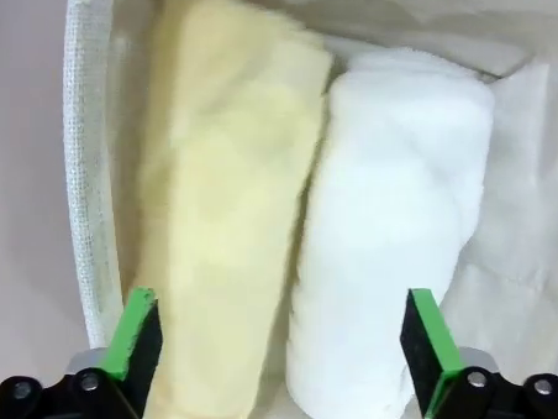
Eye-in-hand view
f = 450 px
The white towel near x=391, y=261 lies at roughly 19.5 centimeters from the camera.
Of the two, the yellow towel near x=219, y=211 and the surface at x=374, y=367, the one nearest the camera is the yellow towel near x=219, y=211.
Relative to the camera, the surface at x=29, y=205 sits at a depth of 24.3 centimeters.
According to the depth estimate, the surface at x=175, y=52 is 15.8 centimeters from the camera.
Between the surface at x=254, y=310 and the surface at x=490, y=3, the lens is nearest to the surface at x=490, y=3.
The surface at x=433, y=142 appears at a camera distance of 17.6 centimeters.
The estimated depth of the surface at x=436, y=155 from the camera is 17.9 centimeters.
